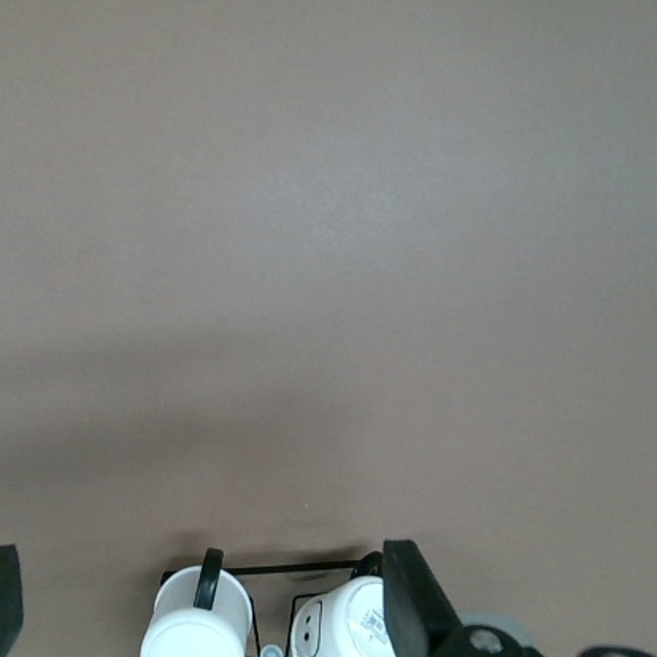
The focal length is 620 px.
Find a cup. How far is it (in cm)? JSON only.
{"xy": [199, 629], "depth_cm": 49.9}
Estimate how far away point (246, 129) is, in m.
0.60
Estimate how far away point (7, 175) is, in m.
0.61
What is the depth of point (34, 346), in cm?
62.9
